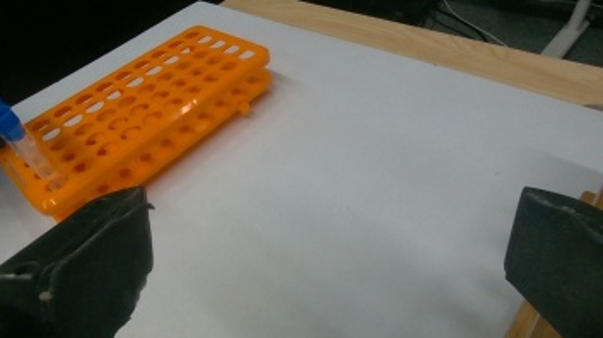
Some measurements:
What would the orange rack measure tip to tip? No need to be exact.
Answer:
24cm.
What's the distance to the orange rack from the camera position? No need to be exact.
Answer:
31cm.
